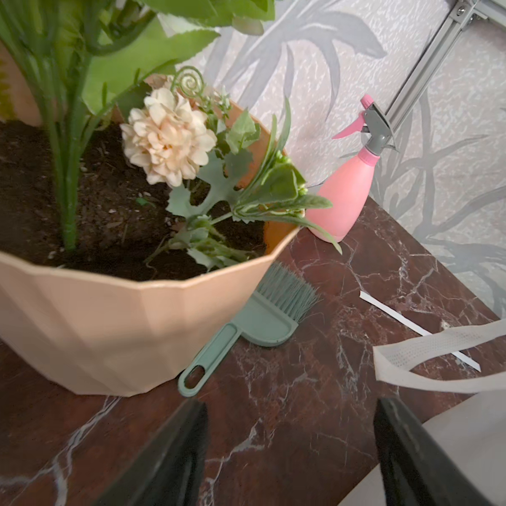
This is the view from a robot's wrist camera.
[request] From the jaws, how far left or right is the white strip located at (367, 297)? Round it. Write numbers in words.
[reply] right by twelve centimetres
[request] How much more forward travel do the fingers need to be level with the green hand brush located at (282, 299)? Round it. Write numbers in words.
[reply] twenty-three centimetres
[request] How far forward must the end effector still travel before its fingertips draw level with the white strip located at (367, 297)? Round it. Write numbers in words.
[reply] thirty-one centimetres
[request] Say whether the arm needs to shift left or right to align with the green hand brush located at (282, 299).
[reply] left
